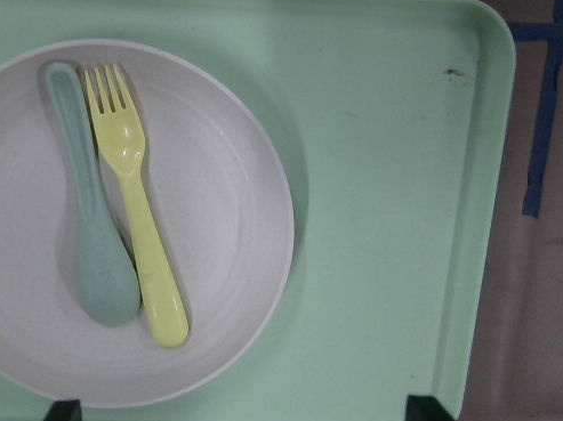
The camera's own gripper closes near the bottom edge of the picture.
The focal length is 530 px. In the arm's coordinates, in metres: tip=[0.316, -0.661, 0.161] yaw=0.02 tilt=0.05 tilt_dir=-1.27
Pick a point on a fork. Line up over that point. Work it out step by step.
Fork: at (115, 121)
Where the gripper would land: (218, 281)
Gap right in the image ≈ -0.054 m
Gap up in the image ≈ 0.093 m
Image right, in the arm's axes = (cos(yaw), sin(yaw)) = (cos(0.02), sin(0.02)) = (1.000, 0.020)
Image up, in the arm's axes = (-sin(yaw), cos(yaw)) = (-0.020, 1.000)
Move = gap right × image right + gap up × image up = -0.054 × (1.000, 0.020) + 0.093 × (-0.020, 1.000) = (-0.056, 0.092) m
New position = tip + move = (0.316, -0.661) + (-0.056, 0.092) = (0.260, -0.569) m
Distance to move = √((-0.056)² + 0.092²) = 0.108 m
Lined up already (within 0.02 m)? 0.108 ≥ 0.02, so no
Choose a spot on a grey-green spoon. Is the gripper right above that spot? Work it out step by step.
Grey-green spoon: at (105, 281)
Where the gripper would land: (218, 281)
Gap right in the image ≈ -0.065 m
Gap up in the image ≈ 0.004 m
Image right, in the arm's axes = (cos(yaw), sin(yaw)) = (cos(0.02), sin(0.02)) = (1.000, 0.020)
Image up, in the arm's axes = (-sin(yaw), cos(yaw)) = (-0.020, 1.000)
Move = gap right × image right + gap up × image up = -0.065 × (1.000, 0.020) + 0.004 × (-0.020, 1.000) = (-0.065, 0.003) m
New position = tip + move = (0.316, -0.661) + (-0.065, 0.003) = (0.251, -0.658) m
Distance to move = √((-0.065)² + 0.003²) = 0.065 m
Lined up (within 0.02 m)? 0.065 ≥ 0.02, so no
